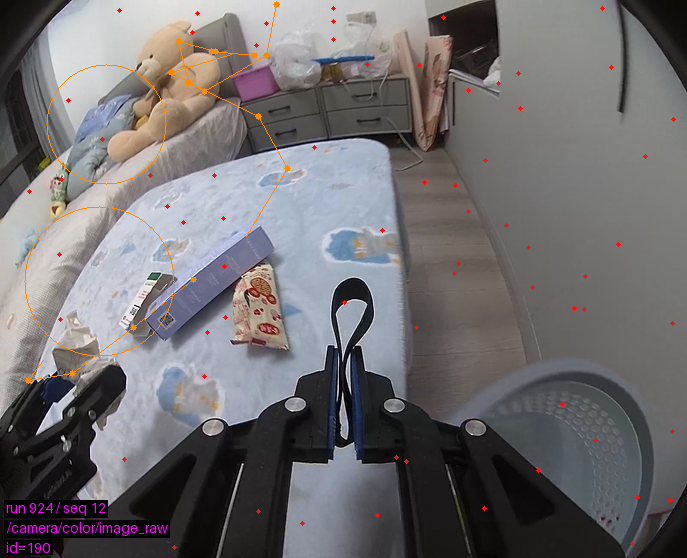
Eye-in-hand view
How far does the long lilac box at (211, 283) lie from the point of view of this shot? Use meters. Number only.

0.230

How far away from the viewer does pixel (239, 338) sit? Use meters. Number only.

0.196

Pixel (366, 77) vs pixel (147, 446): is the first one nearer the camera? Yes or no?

no

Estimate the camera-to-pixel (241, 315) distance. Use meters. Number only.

0.201

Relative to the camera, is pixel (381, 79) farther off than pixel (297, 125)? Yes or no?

no

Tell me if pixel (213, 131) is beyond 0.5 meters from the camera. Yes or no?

yes

